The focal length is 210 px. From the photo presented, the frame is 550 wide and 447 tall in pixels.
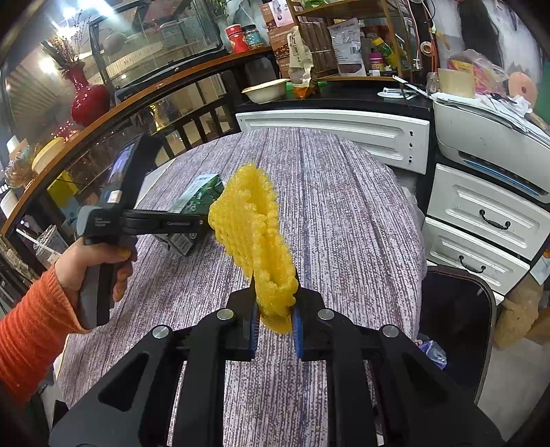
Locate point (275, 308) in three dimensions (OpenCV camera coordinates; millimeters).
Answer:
(0, 37, 86)

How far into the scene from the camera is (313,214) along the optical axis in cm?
25.1

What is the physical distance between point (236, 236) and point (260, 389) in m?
0.122

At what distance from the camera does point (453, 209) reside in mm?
431

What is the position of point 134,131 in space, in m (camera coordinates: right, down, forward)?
(-0.917, -0.591, 1.051)

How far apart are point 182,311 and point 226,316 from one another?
0.160 m

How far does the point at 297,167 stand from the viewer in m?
0.342

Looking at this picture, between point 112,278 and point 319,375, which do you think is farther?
point 112,278

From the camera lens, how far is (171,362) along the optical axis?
5.6cm

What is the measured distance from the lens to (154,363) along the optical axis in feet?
0.154

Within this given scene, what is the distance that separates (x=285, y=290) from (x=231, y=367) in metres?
0.119

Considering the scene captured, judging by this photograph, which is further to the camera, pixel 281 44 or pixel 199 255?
pixel 281 44

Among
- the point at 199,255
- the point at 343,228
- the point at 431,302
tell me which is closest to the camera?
the point at 343,228

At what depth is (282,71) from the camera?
2.688ft

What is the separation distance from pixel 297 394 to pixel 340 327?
0.101m

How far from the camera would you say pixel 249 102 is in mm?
794

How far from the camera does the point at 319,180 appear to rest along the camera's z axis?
29.9cm
